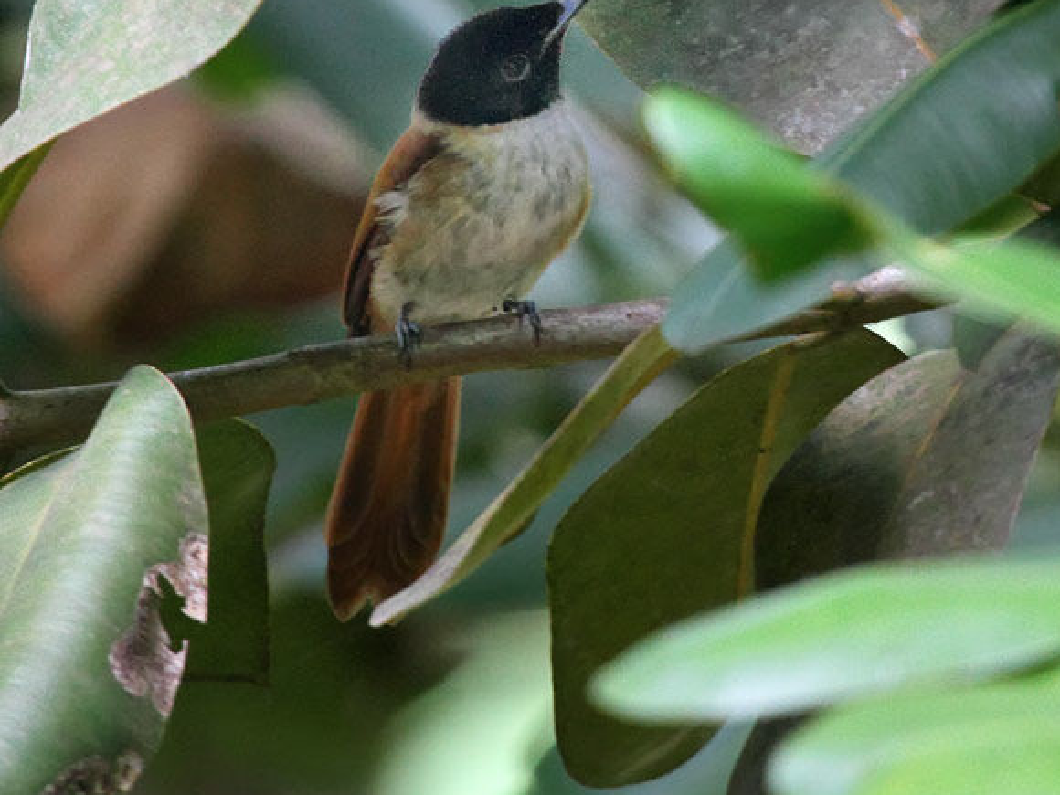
(1) What's the camera depth reading for the perching bird @ (446, 269) (meters)?
Solution: 0.676 m
(2) How far is the spot at (1049, 88) from the perching bird @ (446, 269) (meters)?
Solution: 0.313 m
(3) What depth does the camera see the spot at (1049, 88) at (meters)?
Solution: 0.387 m
(4) Report the point-to-point distance between the spot at (114, 684) and the spot at (505, 231). Measure in meters.
Solution: 0.284 m
(5) Is the spot at (505, 231) nearer the camera than the spot at (59, 28) is?
Solution: nope
(6) How far does the camera sit from the spot at (114, 684) (meters)?
Solution: 0.401 m
